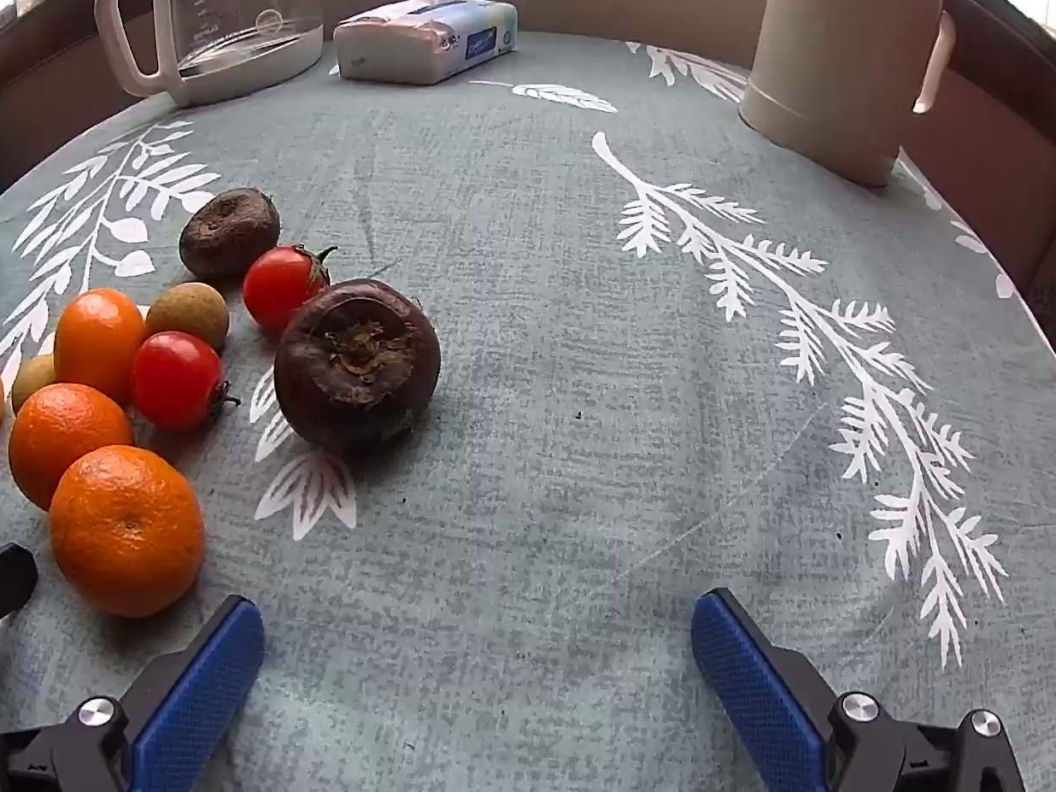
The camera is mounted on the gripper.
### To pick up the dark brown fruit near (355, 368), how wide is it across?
1.6in

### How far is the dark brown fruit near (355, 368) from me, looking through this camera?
4.9in

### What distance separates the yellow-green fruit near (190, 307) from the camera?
5.6in

